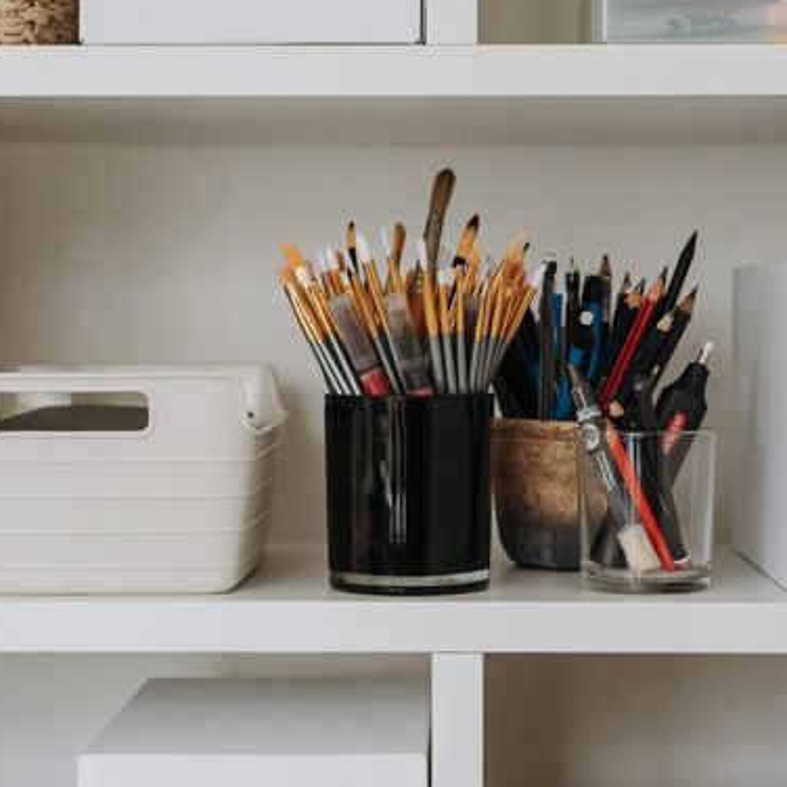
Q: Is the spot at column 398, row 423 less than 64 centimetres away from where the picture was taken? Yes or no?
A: No
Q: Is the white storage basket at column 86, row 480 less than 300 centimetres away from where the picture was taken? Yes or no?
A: Yes
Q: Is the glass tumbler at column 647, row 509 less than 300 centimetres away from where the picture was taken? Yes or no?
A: Yes
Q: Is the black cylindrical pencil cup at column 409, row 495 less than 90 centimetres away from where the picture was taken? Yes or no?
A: No
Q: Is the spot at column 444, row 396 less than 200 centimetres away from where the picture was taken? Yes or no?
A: Yes
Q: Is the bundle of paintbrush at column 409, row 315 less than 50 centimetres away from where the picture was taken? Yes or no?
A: No
